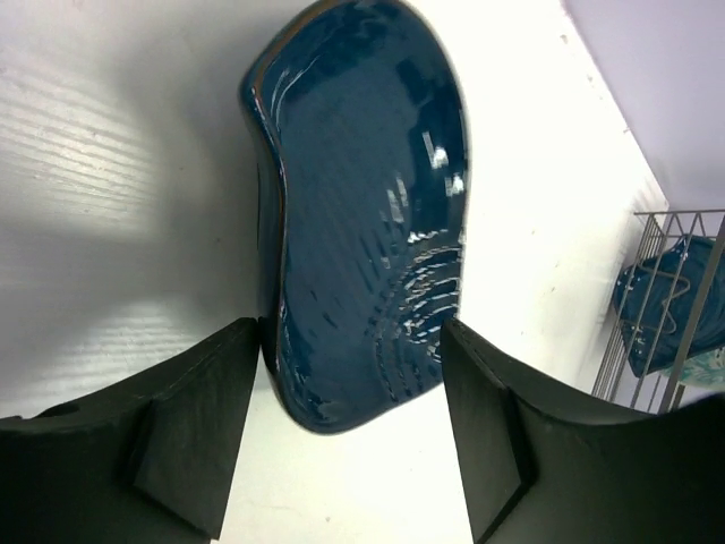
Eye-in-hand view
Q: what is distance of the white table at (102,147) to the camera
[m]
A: 0.14 meters.
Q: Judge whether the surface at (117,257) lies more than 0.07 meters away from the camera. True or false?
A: True.
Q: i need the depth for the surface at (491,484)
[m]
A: 0.09 meters.
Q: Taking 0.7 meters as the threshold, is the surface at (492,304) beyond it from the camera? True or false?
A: False.
